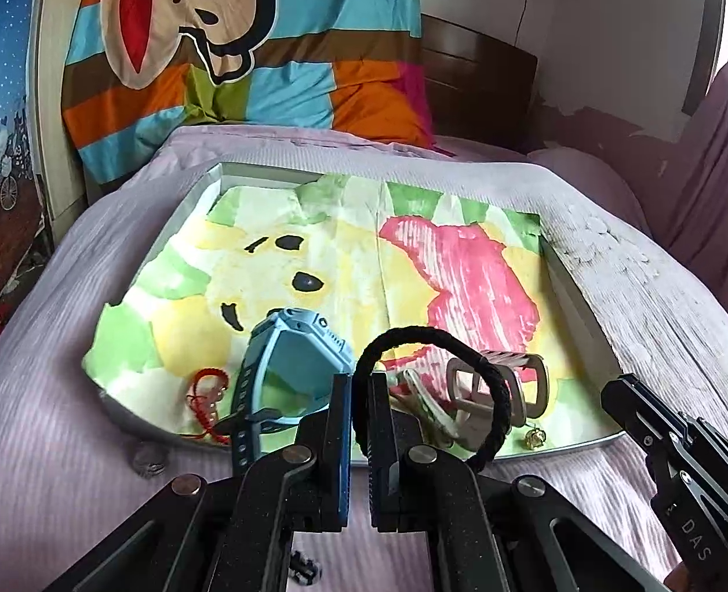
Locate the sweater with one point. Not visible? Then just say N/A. N/A
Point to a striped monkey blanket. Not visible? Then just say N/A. 248,18
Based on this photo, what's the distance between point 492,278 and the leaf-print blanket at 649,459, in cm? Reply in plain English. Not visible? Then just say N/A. N/A
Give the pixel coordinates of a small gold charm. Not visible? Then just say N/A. 534,439
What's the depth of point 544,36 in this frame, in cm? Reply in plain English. In this image, the depth of point 544,36 is roughly 122.7 cm.
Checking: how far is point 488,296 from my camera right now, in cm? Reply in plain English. The camera sees point 488,296 at a depth of 30.2 cm.
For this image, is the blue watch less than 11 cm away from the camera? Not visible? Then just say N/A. no
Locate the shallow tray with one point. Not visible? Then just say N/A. 579,302
